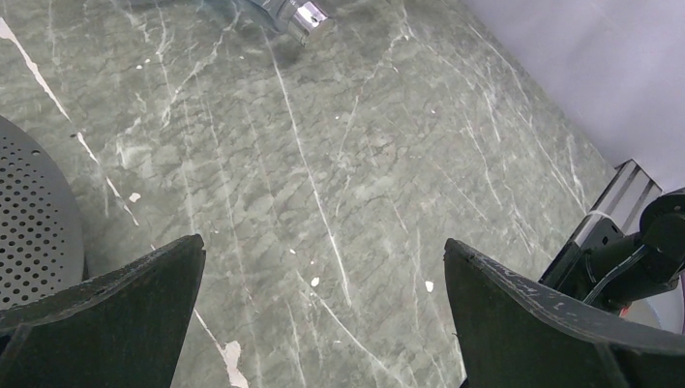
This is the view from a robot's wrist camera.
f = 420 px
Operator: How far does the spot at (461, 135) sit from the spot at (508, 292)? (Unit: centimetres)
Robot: 41.6 cm
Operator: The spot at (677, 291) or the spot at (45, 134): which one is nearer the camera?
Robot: the spot at (45, 134)
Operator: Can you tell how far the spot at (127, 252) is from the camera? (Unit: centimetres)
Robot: 27.0 cm
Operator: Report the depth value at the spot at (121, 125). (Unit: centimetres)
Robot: 31.1 cm
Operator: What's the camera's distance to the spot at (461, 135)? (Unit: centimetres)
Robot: 48.8 cm
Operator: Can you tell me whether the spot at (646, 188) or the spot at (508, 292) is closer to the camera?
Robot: the spot at (508, 292)
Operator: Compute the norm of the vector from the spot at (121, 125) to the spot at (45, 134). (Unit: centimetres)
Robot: 4.8 cm
